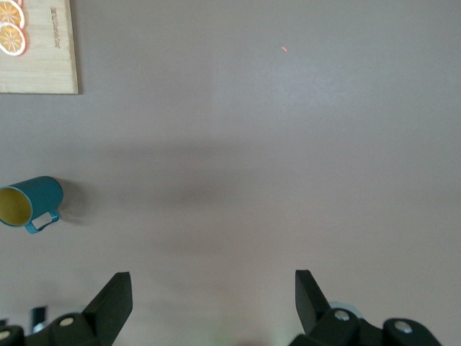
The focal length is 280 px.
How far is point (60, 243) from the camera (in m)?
0.647
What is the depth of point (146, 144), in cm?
58.3
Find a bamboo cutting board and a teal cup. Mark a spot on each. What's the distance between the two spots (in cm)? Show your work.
Bamboo cutting board: at (39, 66), depth ~ 54.3 cm
Teal cup: at (18, 212), depth ~ 56.7 cm
Difference in the image plane ~ 29.6 cm
Depth difference = 56.7 - 54.3 = 2.4 cm
Distance = sqrt(difference in the image plane**2 + depth difference**2) = sqrt(29.6**2 + 2.4**2) = 29.7 cm
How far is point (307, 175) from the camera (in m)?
0.579
